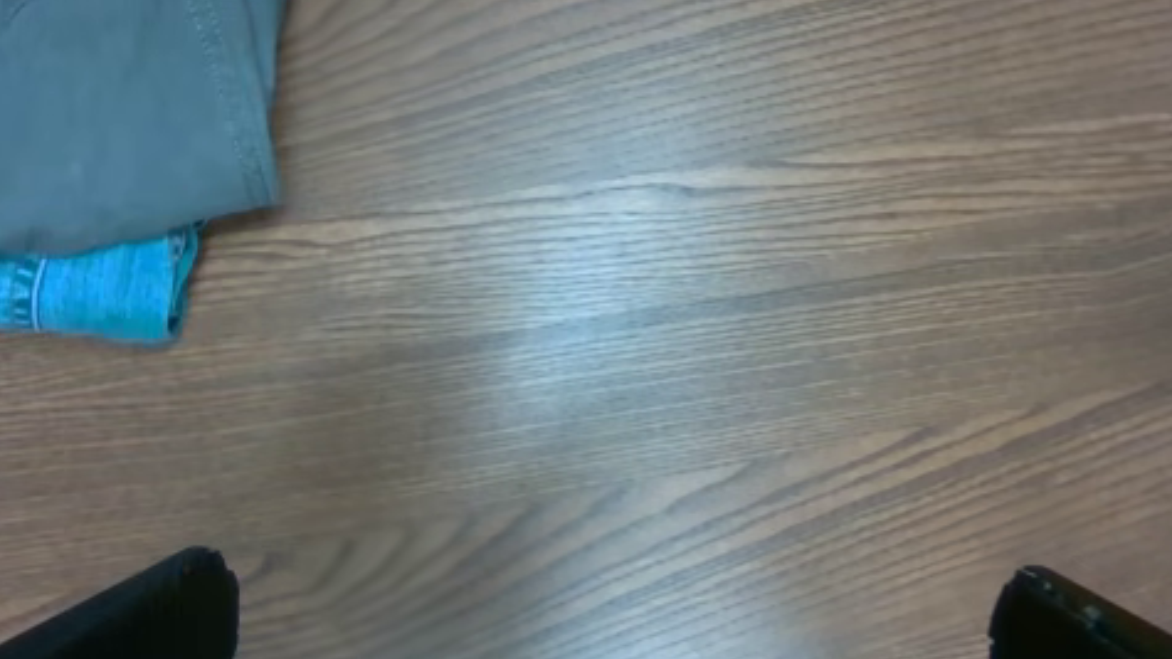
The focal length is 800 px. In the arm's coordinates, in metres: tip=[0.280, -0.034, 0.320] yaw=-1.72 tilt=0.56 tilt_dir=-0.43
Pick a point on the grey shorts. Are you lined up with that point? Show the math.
Grey shorts: pixel (40, 65)
Where the gripper would land: (510, 424)
Offset right in the image: about -0.190 m
Offset up in the image: about 0.145 m
Image right, in the arm's axes = (cos(yaw), sin(yaw)) = (cos(-1.72), sin(-1.72)) = (-0.149, -0.989)
Image up, in the arm's axes = (-sin(yaw), cos(yaw)) = (0.989, -0.149)
Move = offset right * image right + offset up * image up = -0.190 * (-0.149, -0.989) + 0.145 * (0.989, -0.149) = (0.172, 0.166) m
Goal = tip + move = (0.280, -0.034) + (0.172, 0.166) = (0.452, 0.132) m
Distance to move = sqrt(0.172^2 + 0.166^2) = 0.239 m
Lined up (within 0.02 m)? 0.239 >= 0.02, so no
